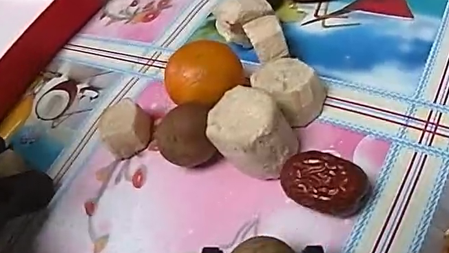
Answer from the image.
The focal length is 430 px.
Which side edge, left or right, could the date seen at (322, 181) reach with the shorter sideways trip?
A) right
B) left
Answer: A)
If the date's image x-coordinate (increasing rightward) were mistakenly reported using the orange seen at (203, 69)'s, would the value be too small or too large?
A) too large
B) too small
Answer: B)
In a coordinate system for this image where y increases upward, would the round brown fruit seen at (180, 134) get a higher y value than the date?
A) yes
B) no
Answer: A)
